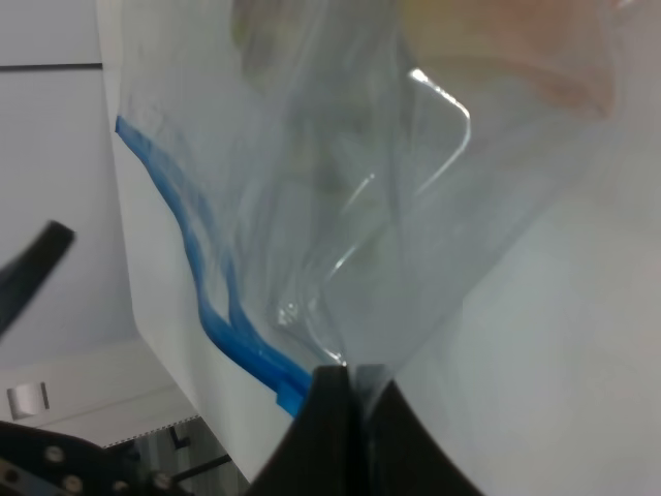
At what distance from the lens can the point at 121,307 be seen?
74.4cm

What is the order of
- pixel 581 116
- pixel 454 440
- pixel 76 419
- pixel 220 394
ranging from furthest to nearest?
pixel 76 419
pixel 220 394
pixel 454 440
pixel 581 116

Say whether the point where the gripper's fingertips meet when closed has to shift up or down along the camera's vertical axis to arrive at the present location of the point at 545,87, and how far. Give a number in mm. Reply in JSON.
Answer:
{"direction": "up", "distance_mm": 85}

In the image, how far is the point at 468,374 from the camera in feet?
0.902

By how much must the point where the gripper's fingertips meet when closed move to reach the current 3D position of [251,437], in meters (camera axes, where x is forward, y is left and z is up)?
(0.394, 0.069, -0.123)

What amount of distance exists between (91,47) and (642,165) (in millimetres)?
574

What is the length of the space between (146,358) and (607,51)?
4.210 ft

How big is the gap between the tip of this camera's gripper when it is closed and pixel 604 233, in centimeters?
12.7

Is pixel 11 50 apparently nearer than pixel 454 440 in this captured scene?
No

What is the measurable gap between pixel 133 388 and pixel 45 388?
175 mm

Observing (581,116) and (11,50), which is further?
(11,50)

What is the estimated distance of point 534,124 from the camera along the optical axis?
8.87 inches

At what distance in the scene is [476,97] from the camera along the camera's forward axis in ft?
0.797

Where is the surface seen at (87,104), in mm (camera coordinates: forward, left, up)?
(643, 248, 146)

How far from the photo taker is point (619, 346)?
0.697ft

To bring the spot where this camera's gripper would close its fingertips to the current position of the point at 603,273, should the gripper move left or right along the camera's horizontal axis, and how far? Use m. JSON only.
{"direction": "right", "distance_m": 0.087}

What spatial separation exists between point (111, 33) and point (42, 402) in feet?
2.995

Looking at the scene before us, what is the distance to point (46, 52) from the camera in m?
0.607

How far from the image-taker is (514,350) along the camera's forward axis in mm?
251

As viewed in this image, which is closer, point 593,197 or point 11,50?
point 593,197

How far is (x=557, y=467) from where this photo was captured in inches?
9.69

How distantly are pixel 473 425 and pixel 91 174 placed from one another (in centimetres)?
52.4

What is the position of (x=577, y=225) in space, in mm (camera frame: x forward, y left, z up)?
(215, -83, 8)

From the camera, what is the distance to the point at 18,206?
0.639 meters

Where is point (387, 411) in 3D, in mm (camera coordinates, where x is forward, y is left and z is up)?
(97, -8, -25)

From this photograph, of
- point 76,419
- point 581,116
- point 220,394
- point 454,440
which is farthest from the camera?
point 76,419
